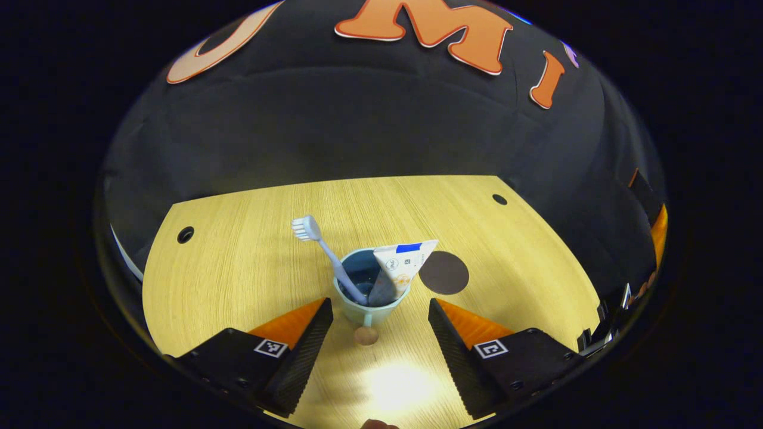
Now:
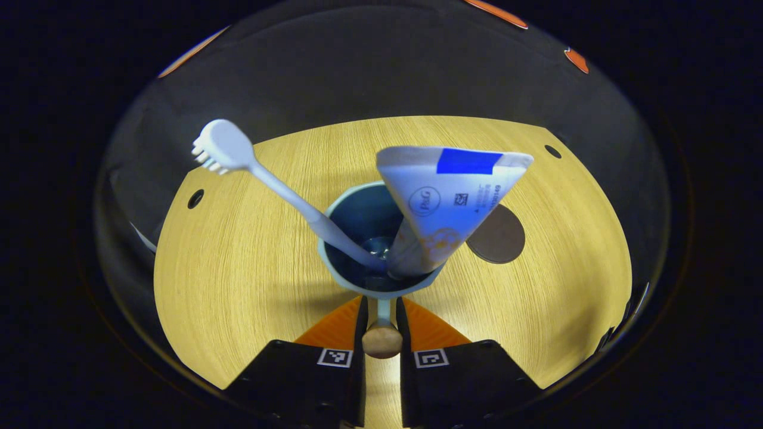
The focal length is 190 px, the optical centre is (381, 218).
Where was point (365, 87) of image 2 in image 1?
[347, 153]
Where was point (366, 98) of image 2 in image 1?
[346, 162]
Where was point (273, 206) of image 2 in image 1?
[265, 253]
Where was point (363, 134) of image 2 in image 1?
[340, 195]
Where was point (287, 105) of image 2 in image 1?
[281, 161]
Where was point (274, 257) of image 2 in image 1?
[272, 298]
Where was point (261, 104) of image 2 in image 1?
[258, 155]
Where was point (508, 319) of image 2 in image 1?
hidden
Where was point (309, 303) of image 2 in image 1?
hidden
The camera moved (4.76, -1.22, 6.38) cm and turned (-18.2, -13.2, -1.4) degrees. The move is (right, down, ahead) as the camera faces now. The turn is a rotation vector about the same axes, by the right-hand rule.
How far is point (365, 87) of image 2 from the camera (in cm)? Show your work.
Match in image 1: (347, 153)
Lens distortion: too large to triangulate
Depth by eye ≈ 28.7 cm
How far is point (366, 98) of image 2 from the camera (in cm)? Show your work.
Match in image 1: (346, 162)
Lens distortion: too large to triangulate
Depth by eye ≈ 31.3 cm
